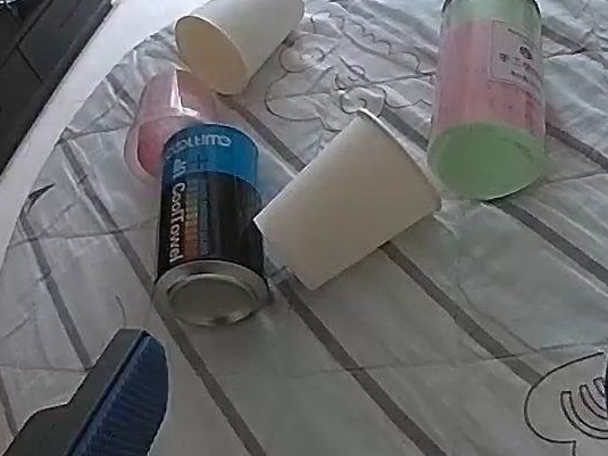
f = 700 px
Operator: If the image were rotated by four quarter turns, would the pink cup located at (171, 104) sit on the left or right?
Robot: Left.
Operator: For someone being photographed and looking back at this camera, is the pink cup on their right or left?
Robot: Right.
